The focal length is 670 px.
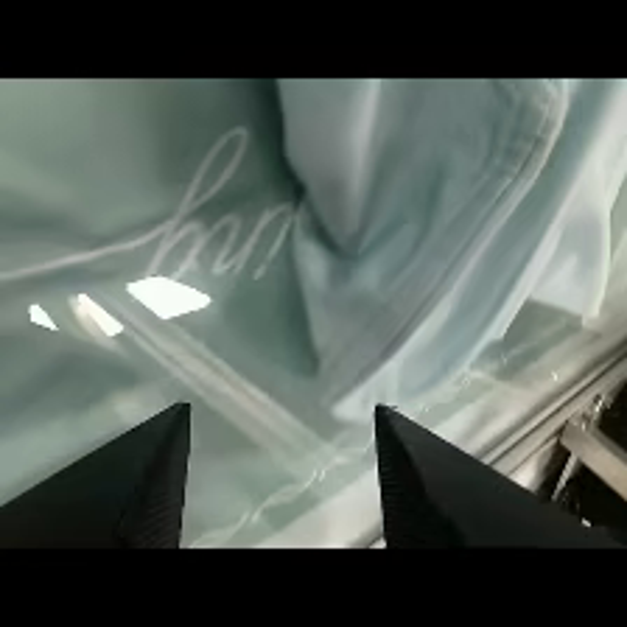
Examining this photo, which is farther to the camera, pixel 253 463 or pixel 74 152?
pixel 253 463

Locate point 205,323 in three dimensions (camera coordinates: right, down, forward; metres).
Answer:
(-0.024, 0.000, 0.183)

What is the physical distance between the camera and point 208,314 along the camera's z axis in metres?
0.182

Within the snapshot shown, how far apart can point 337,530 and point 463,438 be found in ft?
0.336

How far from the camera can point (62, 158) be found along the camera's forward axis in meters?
0.135

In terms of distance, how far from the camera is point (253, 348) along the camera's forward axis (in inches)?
7.95

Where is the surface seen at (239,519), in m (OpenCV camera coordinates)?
(-0.019, 0.069, 0.238)

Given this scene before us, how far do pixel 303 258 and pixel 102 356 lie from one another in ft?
0.218

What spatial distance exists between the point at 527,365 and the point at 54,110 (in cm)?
32.1

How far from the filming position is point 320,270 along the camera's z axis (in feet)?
0.673

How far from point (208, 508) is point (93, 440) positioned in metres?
0.063

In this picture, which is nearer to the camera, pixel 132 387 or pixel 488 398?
pixel 132 387

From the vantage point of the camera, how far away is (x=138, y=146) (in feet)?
0.477

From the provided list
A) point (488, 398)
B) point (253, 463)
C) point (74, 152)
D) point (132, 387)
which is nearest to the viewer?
point (74, 152)

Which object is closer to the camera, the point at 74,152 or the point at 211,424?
the point at 74,152

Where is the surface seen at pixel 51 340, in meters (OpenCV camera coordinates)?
(-0.054, 0.004, 0.151)

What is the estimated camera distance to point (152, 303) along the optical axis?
16.7 cm

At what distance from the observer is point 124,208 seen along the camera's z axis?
150 millimetres

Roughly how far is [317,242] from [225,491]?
0.294 feet

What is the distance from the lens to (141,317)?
0.167 meters

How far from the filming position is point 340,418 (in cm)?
25.6

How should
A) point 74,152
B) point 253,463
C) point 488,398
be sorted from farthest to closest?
point 488,398 → point 253,463 → point 74,152
